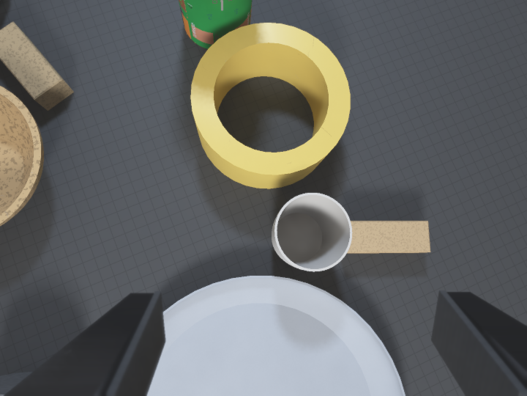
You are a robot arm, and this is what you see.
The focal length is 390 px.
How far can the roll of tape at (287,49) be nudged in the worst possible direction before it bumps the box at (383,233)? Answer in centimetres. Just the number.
4.3
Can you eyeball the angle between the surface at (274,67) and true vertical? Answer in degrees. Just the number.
0
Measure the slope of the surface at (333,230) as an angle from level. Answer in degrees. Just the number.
86
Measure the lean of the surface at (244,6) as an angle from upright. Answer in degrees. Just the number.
0
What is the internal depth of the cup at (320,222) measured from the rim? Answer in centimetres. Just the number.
5.7
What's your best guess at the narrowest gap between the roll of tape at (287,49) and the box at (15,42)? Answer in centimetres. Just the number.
9.4
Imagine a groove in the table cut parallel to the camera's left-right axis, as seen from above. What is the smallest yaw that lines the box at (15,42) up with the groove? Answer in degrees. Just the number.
49
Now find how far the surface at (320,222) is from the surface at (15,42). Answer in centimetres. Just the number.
25.2
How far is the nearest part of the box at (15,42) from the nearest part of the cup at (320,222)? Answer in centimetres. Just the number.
17.9
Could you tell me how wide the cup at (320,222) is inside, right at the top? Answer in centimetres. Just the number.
4.4
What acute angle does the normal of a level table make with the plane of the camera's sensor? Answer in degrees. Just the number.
80
